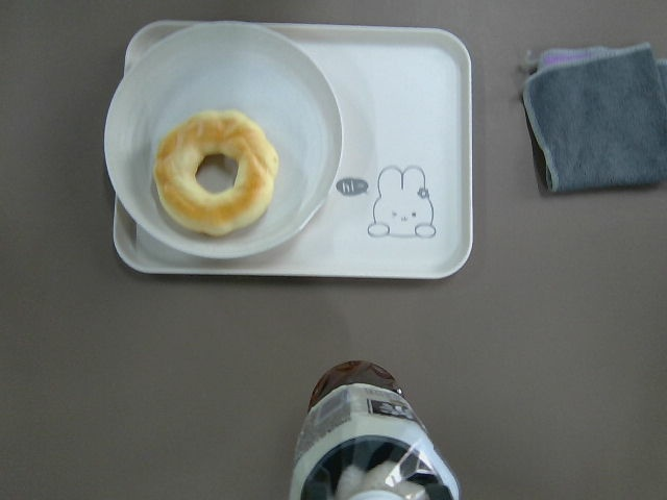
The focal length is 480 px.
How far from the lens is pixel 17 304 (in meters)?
0.411

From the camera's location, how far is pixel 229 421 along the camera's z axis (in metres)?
0.404

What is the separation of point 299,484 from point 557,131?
370mm

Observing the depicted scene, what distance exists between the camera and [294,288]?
1.366ft

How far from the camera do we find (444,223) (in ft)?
1.387

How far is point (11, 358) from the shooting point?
1.334 ft

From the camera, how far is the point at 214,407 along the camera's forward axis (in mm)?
405

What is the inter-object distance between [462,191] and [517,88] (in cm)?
11.1

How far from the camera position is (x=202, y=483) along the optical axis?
39.8cm

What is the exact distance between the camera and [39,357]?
0.407m

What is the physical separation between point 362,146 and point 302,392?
0.220m

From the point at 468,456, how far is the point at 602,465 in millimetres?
114

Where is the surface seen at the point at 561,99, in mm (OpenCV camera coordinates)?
(202, -133, 429)

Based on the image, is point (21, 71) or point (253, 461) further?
point (21, 71)

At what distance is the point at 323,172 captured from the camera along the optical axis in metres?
0.418

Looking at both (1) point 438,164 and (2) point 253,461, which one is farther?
(1) point 438,164

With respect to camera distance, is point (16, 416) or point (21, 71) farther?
point (21, 71)

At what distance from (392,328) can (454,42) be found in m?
0.263

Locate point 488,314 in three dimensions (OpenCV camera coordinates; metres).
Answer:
(0.133, 0.057, 0.417)

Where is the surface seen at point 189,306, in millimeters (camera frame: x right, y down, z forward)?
(-125, 50, 414)

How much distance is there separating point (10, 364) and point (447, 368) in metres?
0.370
